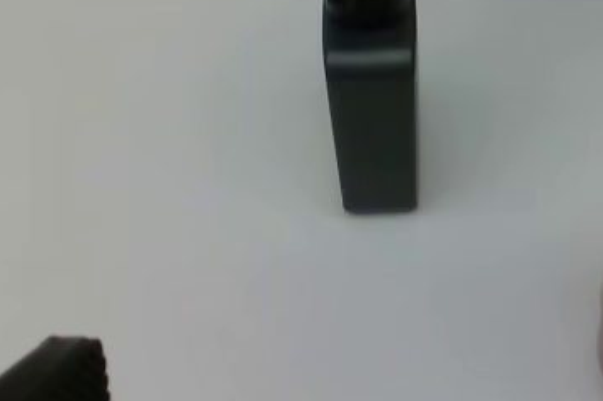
The dark pump bottle, left or right of the fingertips, and how much?
left 1.5 centimeters

With 10 centimeters more along my pointing direction, would I still be short of the dark pump bottle?
yes

